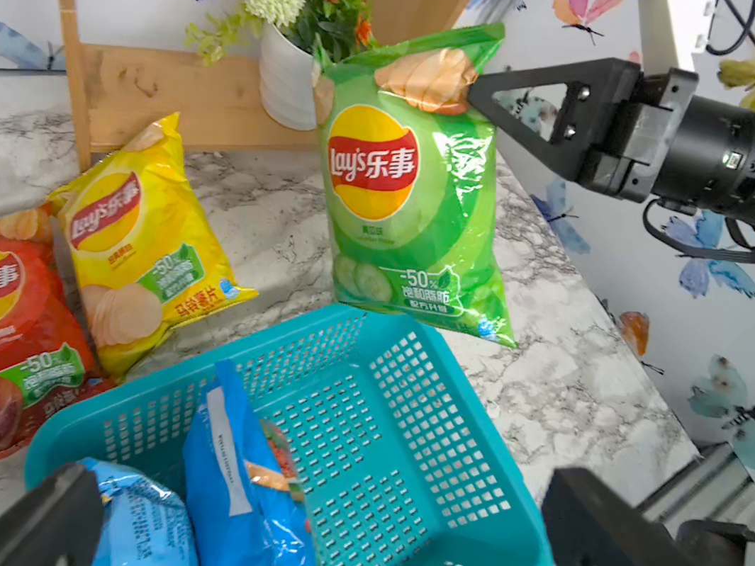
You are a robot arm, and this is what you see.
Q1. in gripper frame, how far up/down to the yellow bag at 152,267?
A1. It's 13.2 cm down.

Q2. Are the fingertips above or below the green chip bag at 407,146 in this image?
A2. In the image, the fingertips are below the green chip bag at 407,146.

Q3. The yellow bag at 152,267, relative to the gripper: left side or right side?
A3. Left, no doubt.

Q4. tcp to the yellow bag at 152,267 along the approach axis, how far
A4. Around 28.5 cm to go.

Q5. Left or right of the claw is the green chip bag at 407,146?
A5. I'd say right.

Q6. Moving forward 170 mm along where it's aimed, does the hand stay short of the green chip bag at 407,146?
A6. yes

